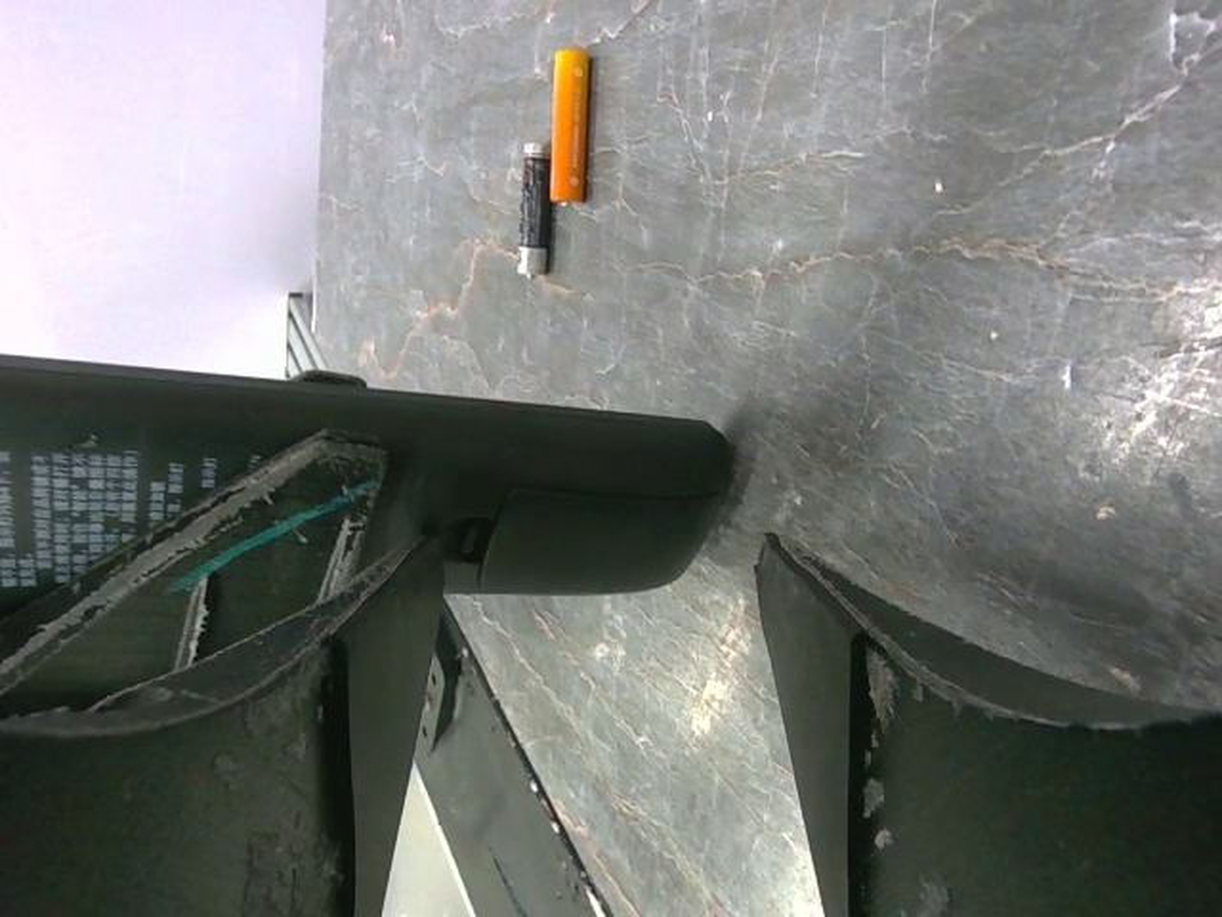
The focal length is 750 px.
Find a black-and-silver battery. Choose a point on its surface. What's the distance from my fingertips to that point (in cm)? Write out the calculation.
Where the fingertips would meet: pixel (596, 551), depth: about 14.9 cm
Black-and-silver battery: pixel (537, 167), depth: about 24.1 cm
Ahead = object depth - fingertip depth = 24.1 - 14.9 = 9.2 cm
Right of the fingertips: about -2.0 cm
Down from the fingertips: about -11.3 cm
Straight-line distance = sqrt(ahead^2 + right^2 + down^2) = sqrt(9.2^2 + (-2.0)^2 + (-11.3)^2) = 14.7 cm
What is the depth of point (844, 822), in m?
0.097
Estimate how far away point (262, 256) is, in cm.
58.4
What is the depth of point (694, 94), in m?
0.186
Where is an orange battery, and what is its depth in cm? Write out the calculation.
Pixel: (569, 94)
Edge pixels: (568, 201), (572, 50)
Span in pixels = sqrt((572 - 568)^2 + (201 - 50)^2) = 151 px
Actual span: about 4.2 cm
Depth = focal length * actual span / span in pixels = 750 * 4.2 / 151 = 20.9 cm
